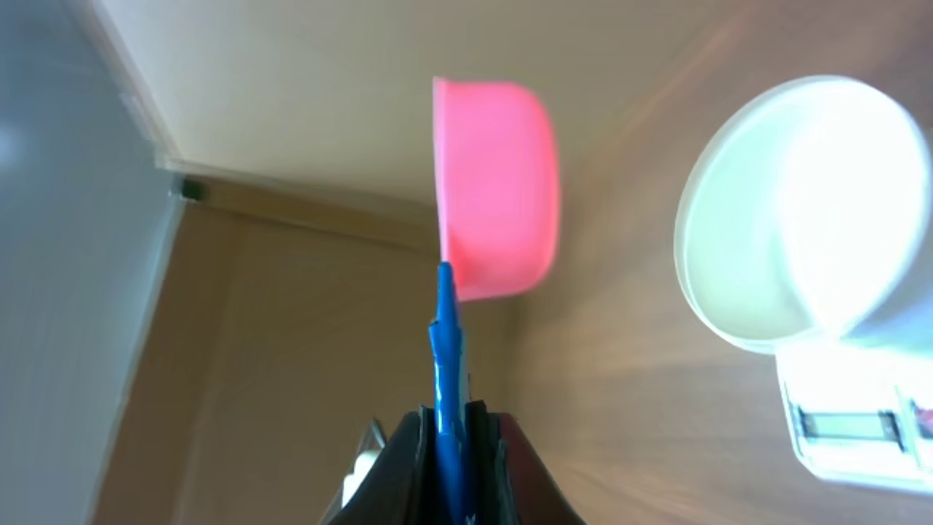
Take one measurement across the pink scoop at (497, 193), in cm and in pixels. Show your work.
Actual size ≈ 6.4 cm
Edges: (492, 82), (503, 294)
Size in the image = √((503 - 492)² + (294 - 82)²) = 212 px
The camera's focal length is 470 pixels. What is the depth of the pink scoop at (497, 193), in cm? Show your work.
Distance = focal length · actual size / size in the image = 470 · 6.4 / 212 = 14.2 cm
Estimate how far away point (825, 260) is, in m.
0.328
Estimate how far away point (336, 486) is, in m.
0.916
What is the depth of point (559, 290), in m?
0.845
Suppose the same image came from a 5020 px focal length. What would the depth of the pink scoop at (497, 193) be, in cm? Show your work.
Distance = focal length · actual size / size in the image = 5020 · 6.4 / 212 = 151.5 cm
